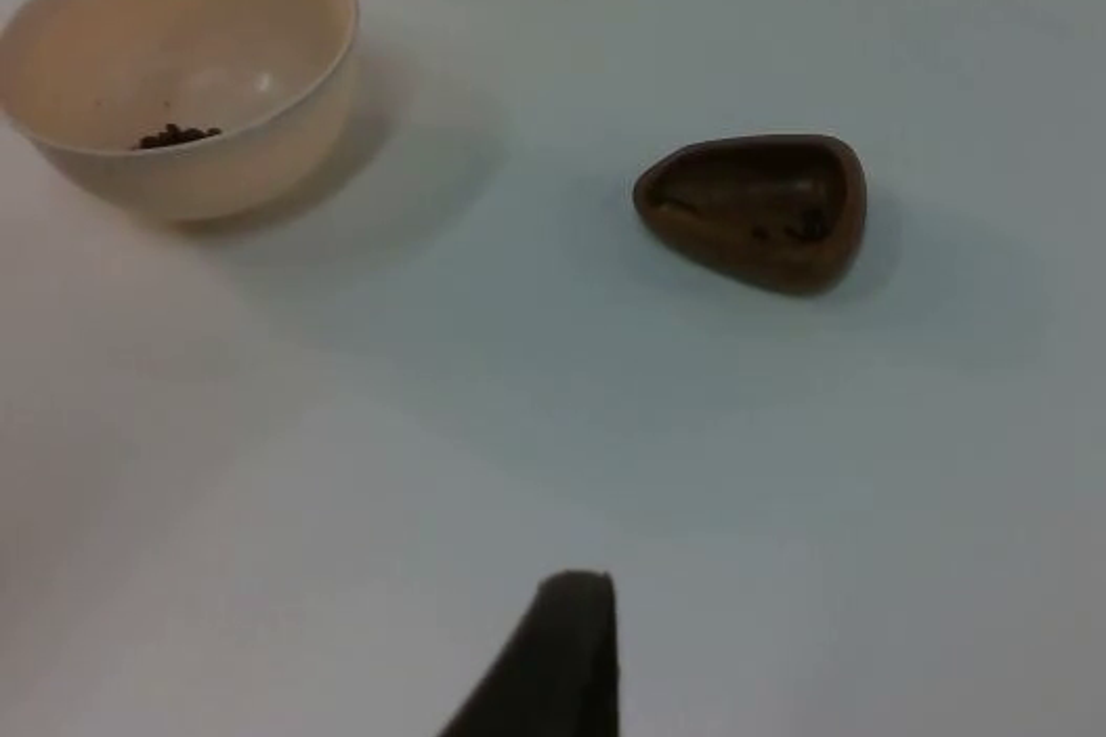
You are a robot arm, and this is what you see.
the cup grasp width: 0.092 m
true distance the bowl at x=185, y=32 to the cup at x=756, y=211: 0.275 m
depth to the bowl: 0.584 m
